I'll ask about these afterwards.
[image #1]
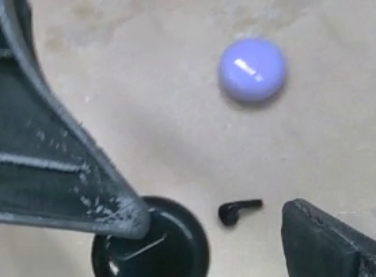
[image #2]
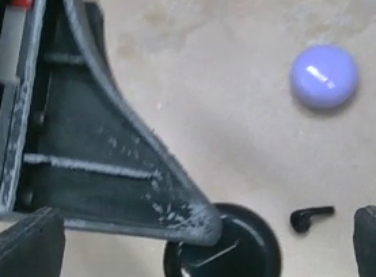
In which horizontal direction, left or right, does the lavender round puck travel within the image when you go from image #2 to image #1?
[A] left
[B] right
[A]
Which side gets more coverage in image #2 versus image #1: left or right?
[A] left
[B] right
[A]
